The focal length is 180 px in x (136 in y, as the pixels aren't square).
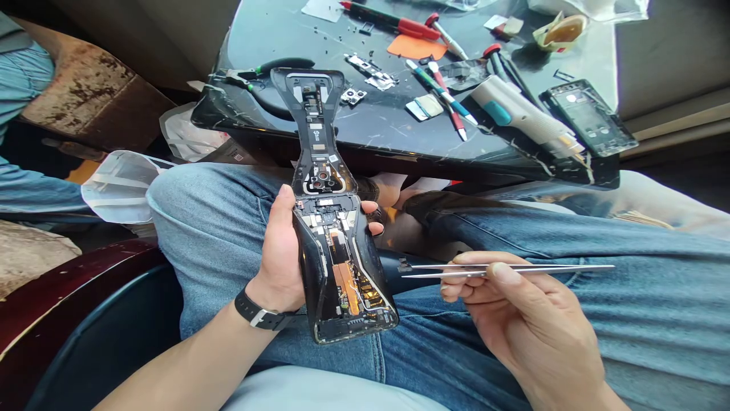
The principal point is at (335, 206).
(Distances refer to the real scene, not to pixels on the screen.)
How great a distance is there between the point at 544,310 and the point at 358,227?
0.147 meters

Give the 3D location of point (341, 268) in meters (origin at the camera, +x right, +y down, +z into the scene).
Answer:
(0.006, 0.077, 0.165)

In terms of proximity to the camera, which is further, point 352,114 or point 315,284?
point 352,114

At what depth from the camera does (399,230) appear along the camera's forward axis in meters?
0.823

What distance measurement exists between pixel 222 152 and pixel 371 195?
1.887ft

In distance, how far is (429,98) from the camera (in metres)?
0.232

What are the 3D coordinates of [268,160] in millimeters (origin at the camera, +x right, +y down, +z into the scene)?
(-119, -108, 317)

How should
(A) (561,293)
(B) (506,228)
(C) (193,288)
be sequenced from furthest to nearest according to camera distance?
1. (B) (506,228)
2. (C) (193,288)
3. (A) (561,293)

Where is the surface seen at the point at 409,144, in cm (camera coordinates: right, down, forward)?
(9.5, -10.4, 22.6)

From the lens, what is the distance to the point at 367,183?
44.0cm

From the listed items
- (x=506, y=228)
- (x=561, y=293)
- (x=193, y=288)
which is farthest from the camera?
(x=506, y=228)

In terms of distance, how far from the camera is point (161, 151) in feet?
2.663

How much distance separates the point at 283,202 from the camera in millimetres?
171

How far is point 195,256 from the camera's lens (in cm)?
21.8

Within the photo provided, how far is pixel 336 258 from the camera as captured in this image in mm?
168

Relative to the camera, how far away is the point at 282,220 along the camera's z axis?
0.166m

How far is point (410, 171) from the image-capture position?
456 mm

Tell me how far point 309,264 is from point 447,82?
1.147 ft

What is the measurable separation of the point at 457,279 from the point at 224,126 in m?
0.329

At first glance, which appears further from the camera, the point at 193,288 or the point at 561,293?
the point at 193,288

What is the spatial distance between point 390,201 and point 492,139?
27.8 cm

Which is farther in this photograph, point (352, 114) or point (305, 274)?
point (352, 114)

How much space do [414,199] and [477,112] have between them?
0.821ft
